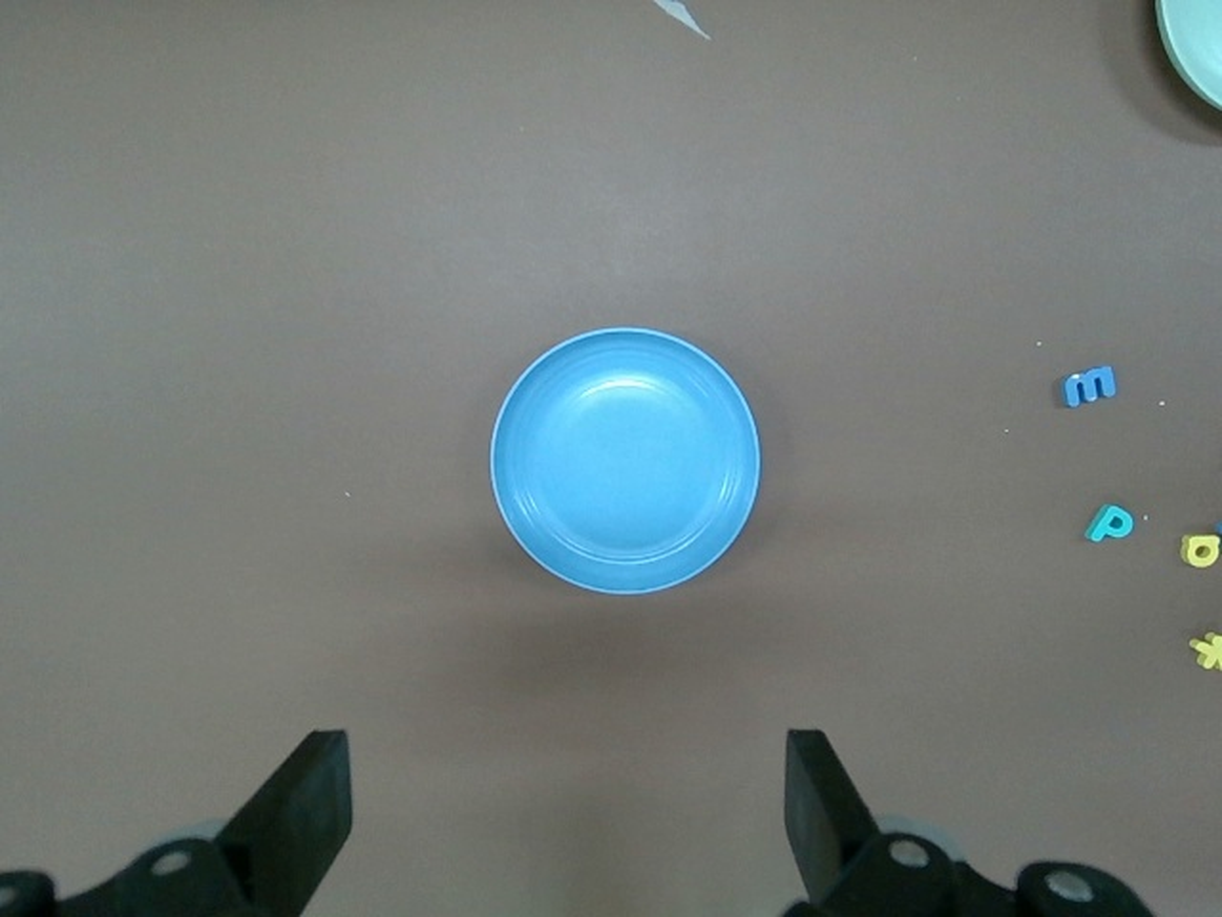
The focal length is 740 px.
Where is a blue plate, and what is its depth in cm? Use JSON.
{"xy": [625, 444], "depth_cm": 55.6}
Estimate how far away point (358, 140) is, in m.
0.53
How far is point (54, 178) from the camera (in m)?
0.54
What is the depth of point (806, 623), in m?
0.58
